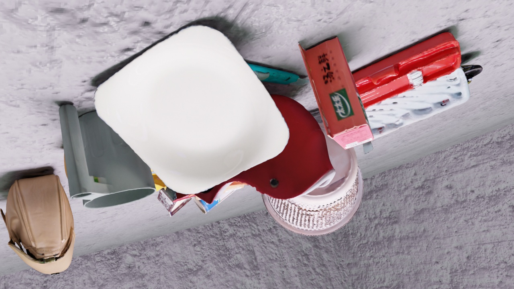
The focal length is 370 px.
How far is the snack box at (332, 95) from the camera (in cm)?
45.0
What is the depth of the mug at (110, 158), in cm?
43.3
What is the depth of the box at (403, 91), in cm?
58.1
